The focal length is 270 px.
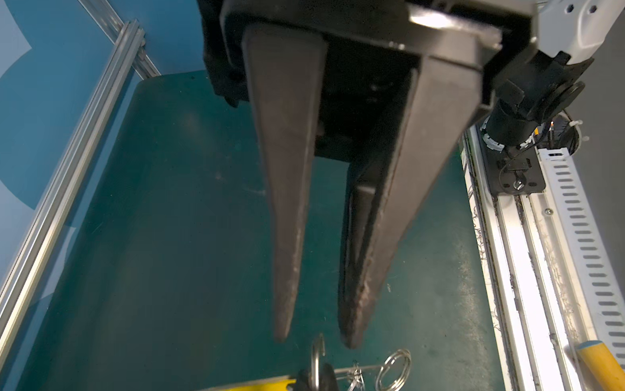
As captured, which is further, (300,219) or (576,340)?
(576,340)

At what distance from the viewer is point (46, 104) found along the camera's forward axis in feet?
1.559

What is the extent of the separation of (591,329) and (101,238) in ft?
2.451

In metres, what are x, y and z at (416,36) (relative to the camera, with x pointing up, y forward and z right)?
(0.037, 0.070, 0.026)

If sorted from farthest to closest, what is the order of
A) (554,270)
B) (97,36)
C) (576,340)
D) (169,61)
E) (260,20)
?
(169,61) → (97,36) → (554,270) → (576,340) → (260,20)

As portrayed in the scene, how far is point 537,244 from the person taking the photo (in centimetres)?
36.1

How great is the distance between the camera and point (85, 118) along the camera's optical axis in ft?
1.728

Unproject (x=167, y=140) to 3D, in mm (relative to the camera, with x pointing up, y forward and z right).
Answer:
(105, 572, -304)

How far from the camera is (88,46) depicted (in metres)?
0.545

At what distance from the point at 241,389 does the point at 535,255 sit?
16.77 inches

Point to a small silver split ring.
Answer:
(317, 354)

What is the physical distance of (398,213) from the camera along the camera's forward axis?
7.0 centimetres

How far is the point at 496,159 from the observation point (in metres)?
0.407

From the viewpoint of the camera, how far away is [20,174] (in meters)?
0.434

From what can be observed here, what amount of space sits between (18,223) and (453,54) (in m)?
0.623

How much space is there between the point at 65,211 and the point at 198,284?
11.02 inches

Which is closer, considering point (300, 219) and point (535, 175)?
point (300, 219)

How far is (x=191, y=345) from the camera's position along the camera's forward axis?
37.7 cm
